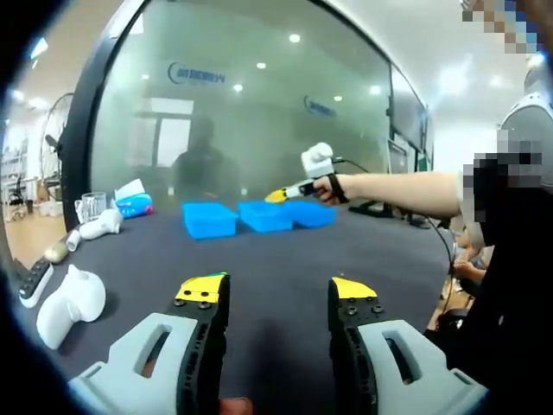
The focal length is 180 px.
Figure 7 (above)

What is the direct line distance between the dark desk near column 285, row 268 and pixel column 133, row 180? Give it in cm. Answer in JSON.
{"estimate_cm": 60}
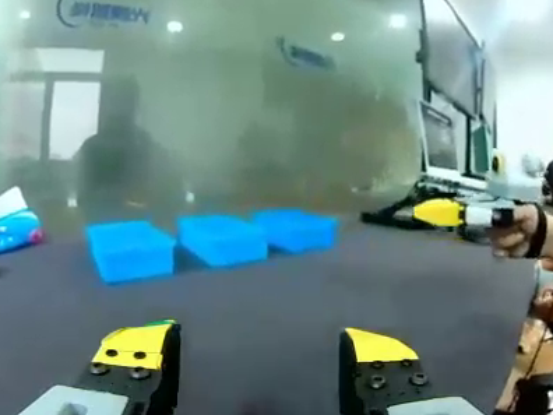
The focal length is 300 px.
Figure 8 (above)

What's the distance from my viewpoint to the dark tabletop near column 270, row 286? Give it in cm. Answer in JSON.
{"estimate_cm": 45}
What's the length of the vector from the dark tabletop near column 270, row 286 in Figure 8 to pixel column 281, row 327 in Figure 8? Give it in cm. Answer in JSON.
{"estimate_cm": 12}
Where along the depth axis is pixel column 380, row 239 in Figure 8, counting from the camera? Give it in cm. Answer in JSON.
{"estimate_cm": 74}
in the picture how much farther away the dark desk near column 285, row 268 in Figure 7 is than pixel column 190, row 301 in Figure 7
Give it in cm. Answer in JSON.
{"estimate_cm": 27}
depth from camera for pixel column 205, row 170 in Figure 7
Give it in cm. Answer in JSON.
{"estimate_cm": 64}
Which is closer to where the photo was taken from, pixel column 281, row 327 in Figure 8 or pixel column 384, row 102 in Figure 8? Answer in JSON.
{"estimate": "pixel column 281, row 327 in Figure 8"}
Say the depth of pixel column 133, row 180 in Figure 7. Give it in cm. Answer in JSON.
{"estimate_cm": 50}
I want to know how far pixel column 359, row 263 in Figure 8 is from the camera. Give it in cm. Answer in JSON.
{"estimate_cm": 56}
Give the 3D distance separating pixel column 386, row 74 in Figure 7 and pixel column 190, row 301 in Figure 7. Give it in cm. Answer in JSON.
{"estimate_cm": 203}
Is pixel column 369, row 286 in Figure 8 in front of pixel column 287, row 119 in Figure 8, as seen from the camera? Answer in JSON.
{"estimate": true}
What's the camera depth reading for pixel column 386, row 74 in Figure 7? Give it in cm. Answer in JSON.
{"estimate_cm": 122}
